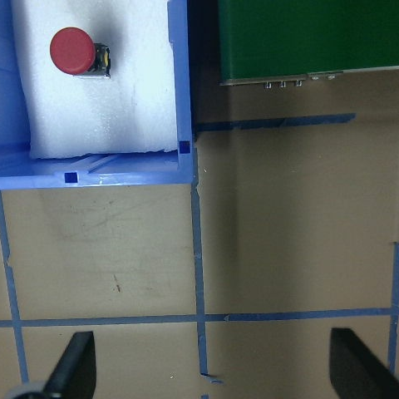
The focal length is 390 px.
Along the gripper's pointing direction, how far is the fingertip plane from the red button at pixel (72, 50)?
Answer: 0.184 m
Which way to the red button at pixel (72, 50) from the tool tip, left or right?
Answer: left
on the wrist cam picture how far up or down is the red button at pixel (72, 50) from where the fingers aim
Answer: 0.165 m up
